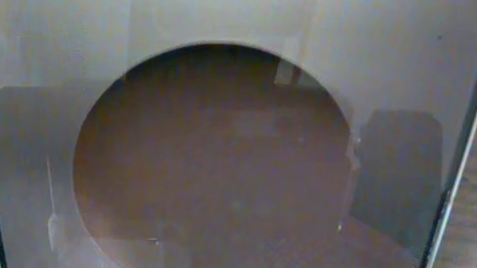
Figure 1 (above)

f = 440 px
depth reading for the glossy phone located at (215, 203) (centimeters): 7.2
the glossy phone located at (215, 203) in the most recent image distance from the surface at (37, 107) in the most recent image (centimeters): 3.2
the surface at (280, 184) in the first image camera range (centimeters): 7.1
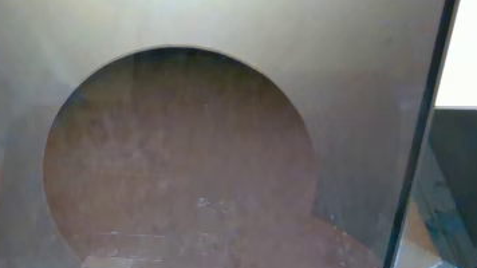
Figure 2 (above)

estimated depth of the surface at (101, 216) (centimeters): 7.5
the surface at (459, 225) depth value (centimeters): 107.9
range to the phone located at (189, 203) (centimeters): 7.6
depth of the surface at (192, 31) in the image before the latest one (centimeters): 6.2
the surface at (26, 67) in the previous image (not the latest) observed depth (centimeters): 6.1
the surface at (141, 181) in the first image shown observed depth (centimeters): 6.9
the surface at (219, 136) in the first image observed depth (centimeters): 6.8
